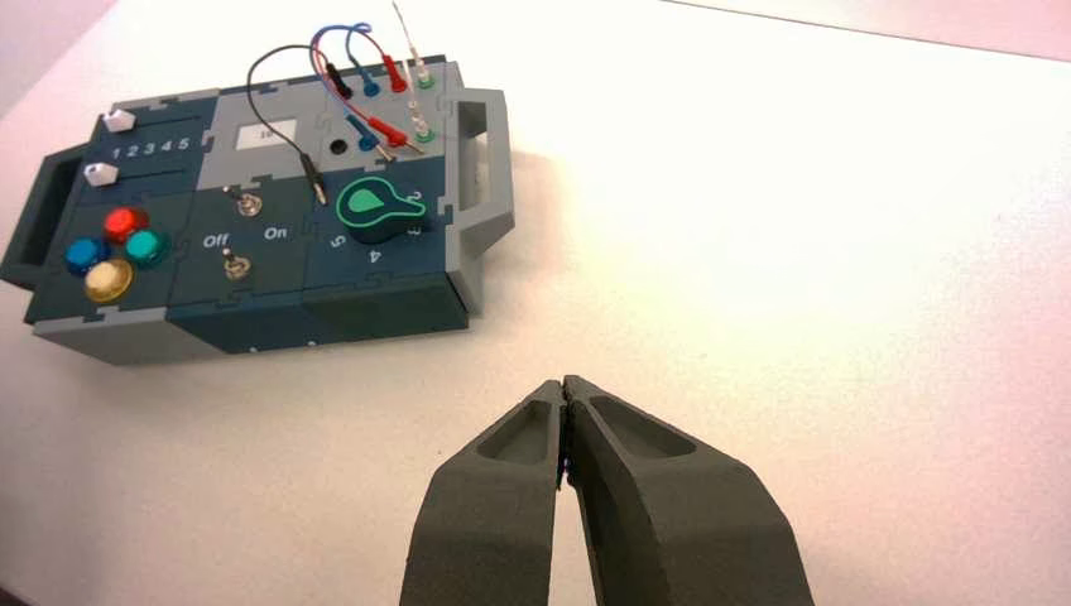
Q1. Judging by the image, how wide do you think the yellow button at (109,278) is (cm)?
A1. 3.1 centimeters.

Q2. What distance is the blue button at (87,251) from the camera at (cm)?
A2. 39.0 centimeters.

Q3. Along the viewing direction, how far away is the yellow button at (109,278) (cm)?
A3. 37.8 centimeters.

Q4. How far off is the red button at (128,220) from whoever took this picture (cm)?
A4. 39.8 centimeters.

